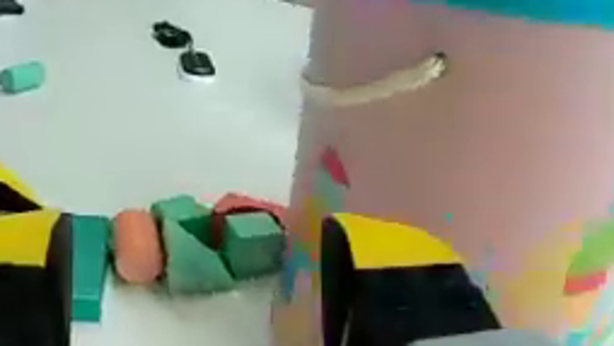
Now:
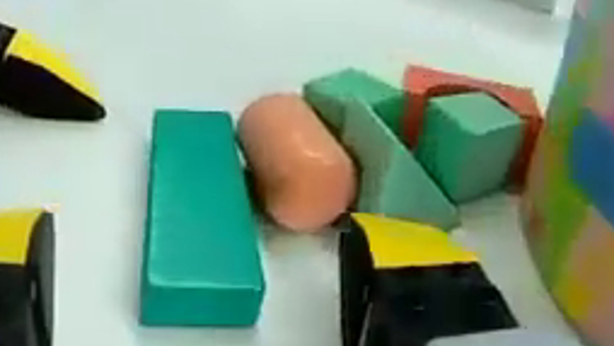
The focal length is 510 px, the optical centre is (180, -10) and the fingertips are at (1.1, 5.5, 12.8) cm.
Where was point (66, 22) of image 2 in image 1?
[26, 138]
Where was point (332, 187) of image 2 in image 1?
[148, 264]
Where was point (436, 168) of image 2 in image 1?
[228, 257]
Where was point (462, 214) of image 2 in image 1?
[240, 284]
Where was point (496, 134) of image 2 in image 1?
[258, 240]
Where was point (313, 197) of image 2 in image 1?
[138, 267]
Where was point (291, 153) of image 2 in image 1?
[130, 243]
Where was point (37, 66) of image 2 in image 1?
[2, 183]
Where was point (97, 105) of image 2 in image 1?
[36, 205]
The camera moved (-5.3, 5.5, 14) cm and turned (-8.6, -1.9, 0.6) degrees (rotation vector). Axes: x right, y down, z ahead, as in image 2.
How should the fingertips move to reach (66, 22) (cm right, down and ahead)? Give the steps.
Same point in image 1: (26, 138)
Lens distortion: too large to triangulate
Estimated depth ≈ 31.9 cm
Right of the camera ≈ -7.3 cm
Down from the camera ≈ 2.0 cm
Offset = (right, down, depth) − fingertips = (-7.3, 2.0, 31.9) − (1.1, 5.5, 12.8) = (-8.4, -3.5, 19.1) cm
Between the fingers? no
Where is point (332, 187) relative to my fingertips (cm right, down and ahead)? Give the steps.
Same point in image 1: (148, 264)
Lens distortion: too large to triangulate
Estimated depth ≈ 13.5 cm
Right of the camera ≈ 4.4 cm
Down from the camera ≈ 5.7 cm
Offset = (right, down, depth) − fingertips = (4.4, 5.7, 13.5) − (1.1, 5.5, 12.8) = (3.3, 0.2, 0.7) cm
Between the fingers? maybe
